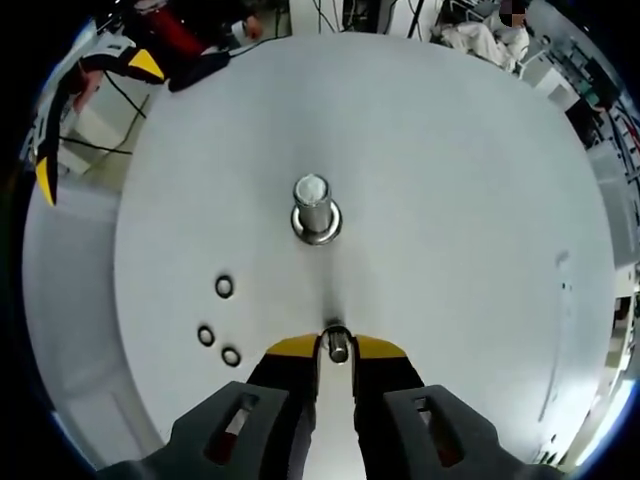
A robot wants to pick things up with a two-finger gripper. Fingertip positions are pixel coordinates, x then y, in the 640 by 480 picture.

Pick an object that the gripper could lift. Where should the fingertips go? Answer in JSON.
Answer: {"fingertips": [[282, 212], [348, 211]]}

